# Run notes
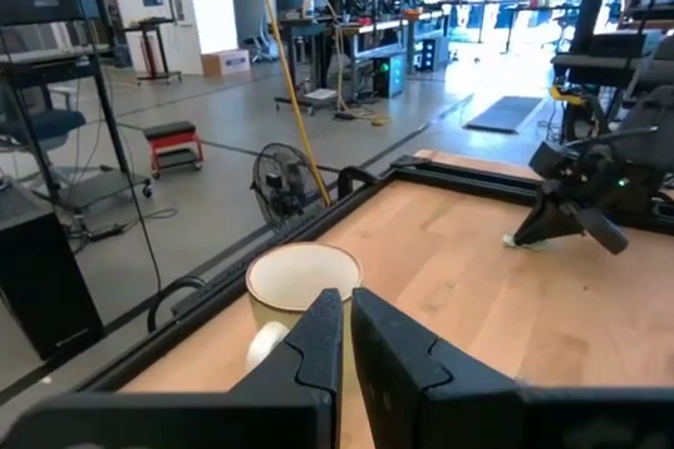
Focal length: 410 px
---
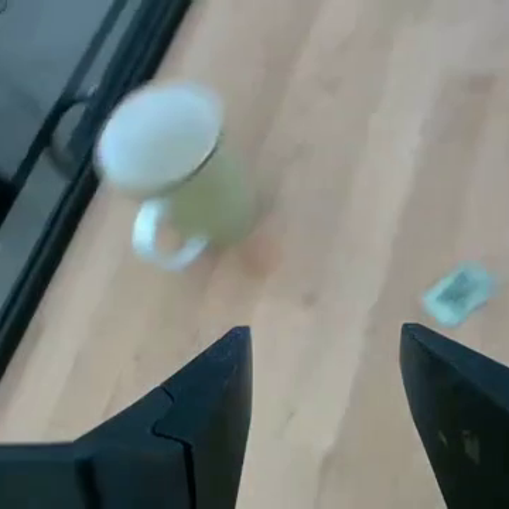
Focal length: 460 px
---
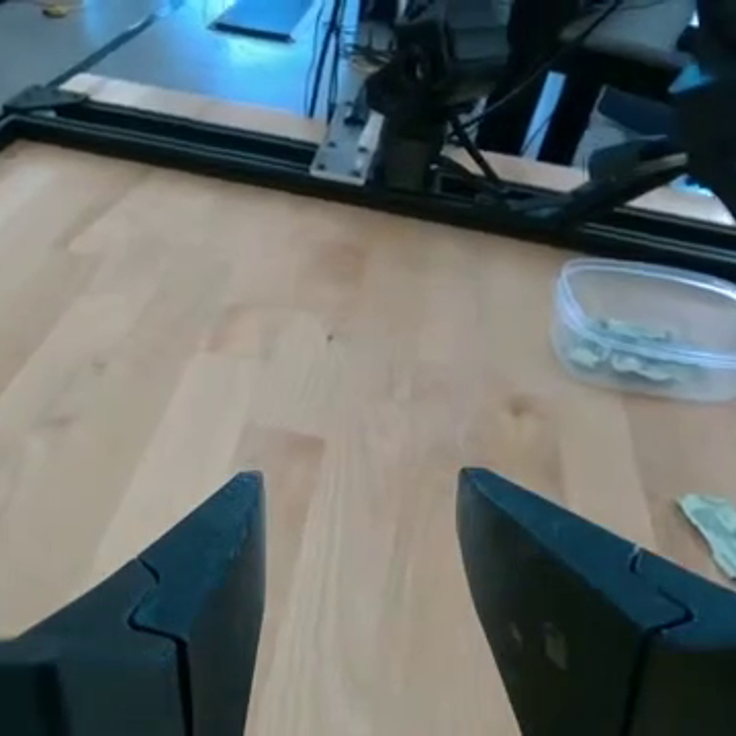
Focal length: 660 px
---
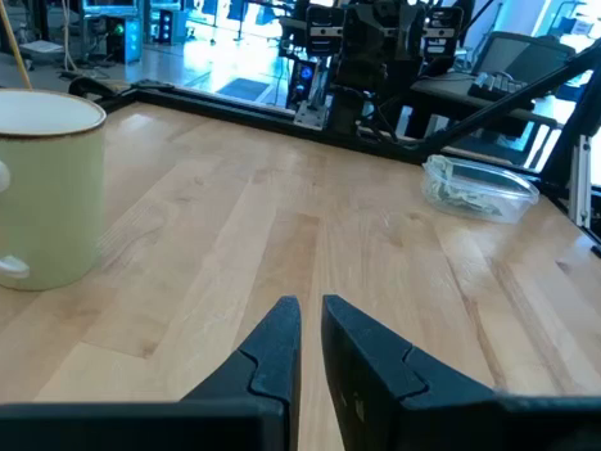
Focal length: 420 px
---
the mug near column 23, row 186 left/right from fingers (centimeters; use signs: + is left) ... 16.0
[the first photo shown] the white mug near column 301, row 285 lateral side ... left
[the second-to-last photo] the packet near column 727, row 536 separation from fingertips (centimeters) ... 36.4
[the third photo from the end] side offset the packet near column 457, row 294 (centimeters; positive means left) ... -12.6
